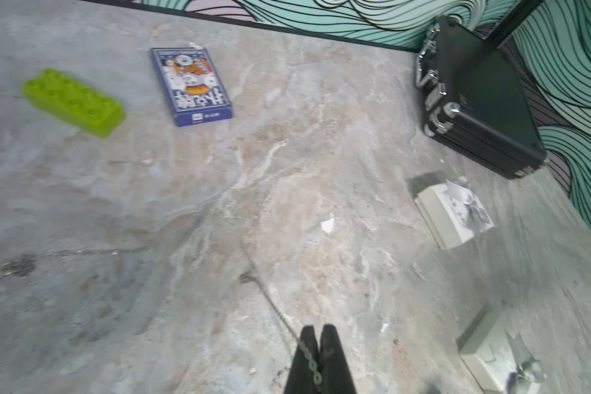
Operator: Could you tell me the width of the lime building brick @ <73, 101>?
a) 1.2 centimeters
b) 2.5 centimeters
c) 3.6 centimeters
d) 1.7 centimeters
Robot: c
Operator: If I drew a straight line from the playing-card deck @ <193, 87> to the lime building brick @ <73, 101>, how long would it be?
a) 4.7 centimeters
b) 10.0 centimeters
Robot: b
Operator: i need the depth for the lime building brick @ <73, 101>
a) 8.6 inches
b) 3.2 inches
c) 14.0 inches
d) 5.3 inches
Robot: a
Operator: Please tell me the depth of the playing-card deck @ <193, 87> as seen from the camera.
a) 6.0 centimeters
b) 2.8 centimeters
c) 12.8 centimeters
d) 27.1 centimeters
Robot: d
